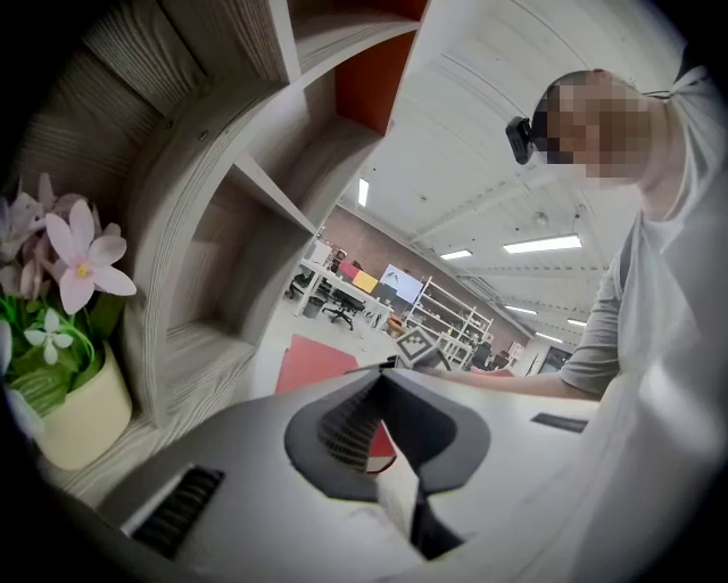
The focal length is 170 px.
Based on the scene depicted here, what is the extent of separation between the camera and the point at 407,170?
2.50 m

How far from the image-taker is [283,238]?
0.31 metres

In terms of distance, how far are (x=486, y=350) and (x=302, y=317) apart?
16.648ft

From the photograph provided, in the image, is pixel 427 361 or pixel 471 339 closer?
pixel 427 361

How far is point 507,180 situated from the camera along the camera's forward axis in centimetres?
155.1

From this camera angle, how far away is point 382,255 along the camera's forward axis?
15.718 feet

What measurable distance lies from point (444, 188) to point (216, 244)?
305.7 cm

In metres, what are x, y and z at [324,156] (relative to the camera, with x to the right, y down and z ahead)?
(-0.101, -0.277, 0.301)

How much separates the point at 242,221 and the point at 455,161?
253.4cm

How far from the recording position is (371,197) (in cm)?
417.3

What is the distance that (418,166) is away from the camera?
2293 millimetres

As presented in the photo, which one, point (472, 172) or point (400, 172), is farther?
point (400, 172)

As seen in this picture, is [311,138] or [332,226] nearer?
[311,138]

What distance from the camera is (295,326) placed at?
2.01 meters

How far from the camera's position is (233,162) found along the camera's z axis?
77 mm

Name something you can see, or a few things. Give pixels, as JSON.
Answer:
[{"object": "book", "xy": [313, 362]}]

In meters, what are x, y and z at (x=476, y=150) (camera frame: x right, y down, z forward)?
(1.183, -1.578, 1.470)

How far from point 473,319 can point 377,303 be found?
12.655 feet
